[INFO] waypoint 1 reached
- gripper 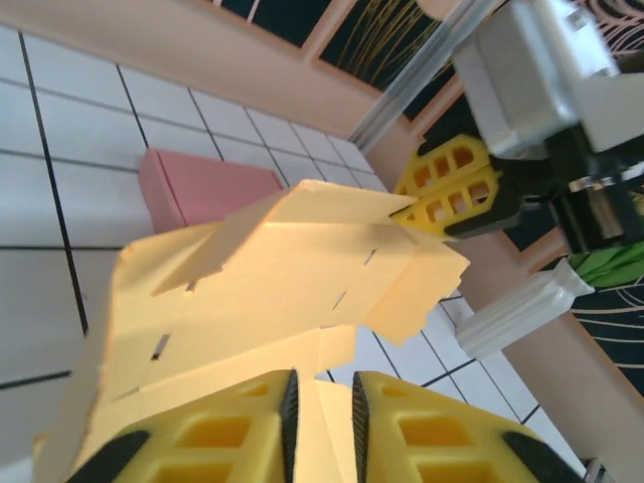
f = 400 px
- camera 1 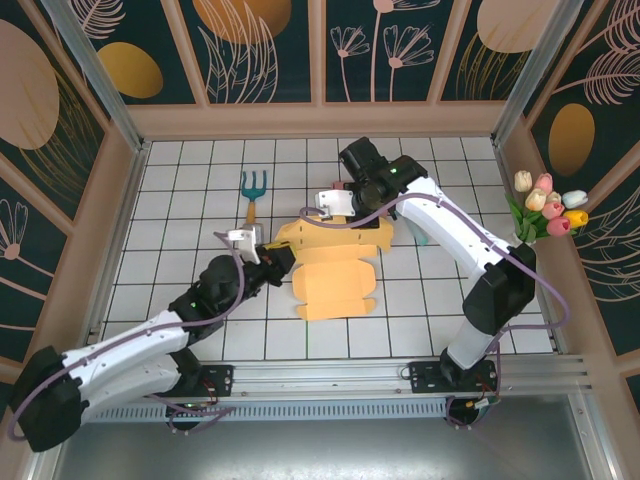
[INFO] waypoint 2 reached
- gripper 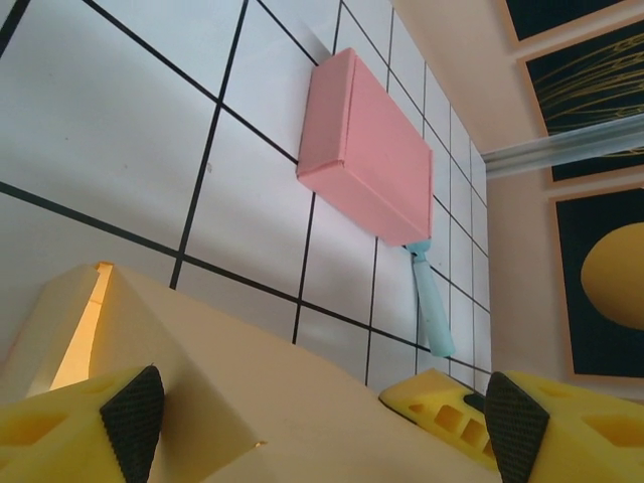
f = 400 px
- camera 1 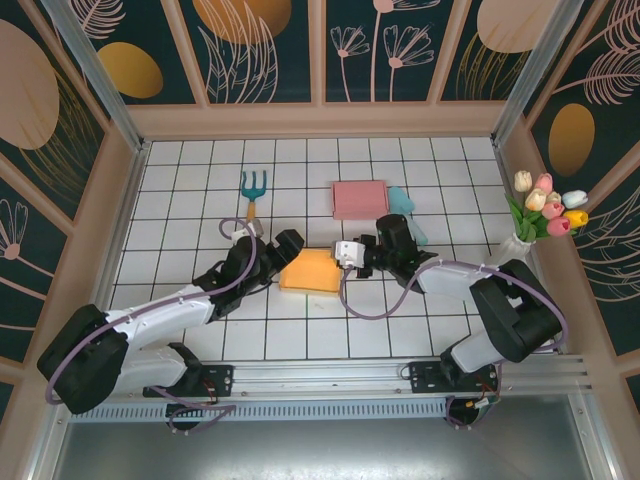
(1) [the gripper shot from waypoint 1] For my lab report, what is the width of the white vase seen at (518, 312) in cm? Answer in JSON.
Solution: {"value_cm": 5.7}
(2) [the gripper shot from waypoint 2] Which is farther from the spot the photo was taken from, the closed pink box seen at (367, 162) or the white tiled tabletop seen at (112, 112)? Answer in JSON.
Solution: {"value": "closed pink box"}
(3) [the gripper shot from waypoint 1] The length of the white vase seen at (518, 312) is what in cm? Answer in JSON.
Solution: {"value_cm": 18.2}
